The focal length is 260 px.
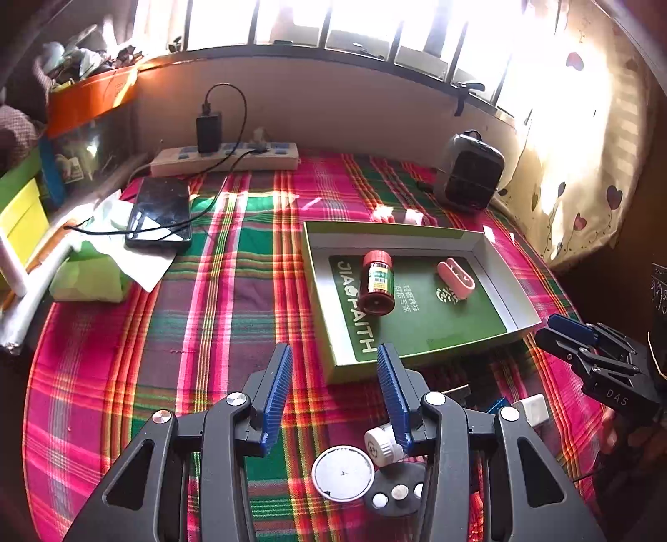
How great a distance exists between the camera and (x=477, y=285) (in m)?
0.281

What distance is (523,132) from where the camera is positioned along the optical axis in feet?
1.416

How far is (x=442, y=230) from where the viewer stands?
0.933 feet

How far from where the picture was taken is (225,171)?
36.1cm

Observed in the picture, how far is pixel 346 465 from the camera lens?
114 millimetres

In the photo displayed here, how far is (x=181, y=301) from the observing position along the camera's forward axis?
19.8cm

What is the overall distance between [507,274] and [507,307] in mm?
40

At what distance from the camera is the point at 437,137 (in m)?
0.487

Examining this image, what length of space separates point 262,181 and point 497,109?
581 millimetres

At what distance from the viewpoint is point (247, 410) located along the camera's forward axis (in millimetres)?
74

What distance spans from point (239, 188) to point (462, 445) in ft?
1.210

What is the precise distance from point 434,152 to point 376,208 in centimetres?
31.1

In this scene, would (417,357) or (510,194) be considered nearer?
(417,357)

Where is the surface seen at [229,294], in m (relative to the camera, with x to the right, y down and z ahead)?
(-0.089, 0.010, 0.211)

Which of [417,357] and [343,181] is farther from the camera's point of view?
[343,181]

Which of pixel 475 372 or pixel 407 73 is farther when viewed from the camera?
pixel 407 73

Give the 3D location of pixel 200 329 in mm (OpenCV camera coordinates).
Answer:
(-106, 37, 185)

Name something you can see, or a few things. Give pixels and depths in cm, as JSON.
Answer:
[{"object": "phone", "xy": [161, 215], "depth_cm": 23.6}, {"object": "small white-capped bottle", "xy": [382, 444], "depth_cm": 13.0}, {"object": "pink clip", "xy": [455, 280], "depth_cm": 25.5}, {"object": "red cap", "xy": [377, 258], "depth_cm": 23.1}, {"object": "green box tray", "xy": [388, 228], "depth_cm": 26.7}, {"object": "round metal disc", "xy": [343, 473], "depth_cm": 11.1}]
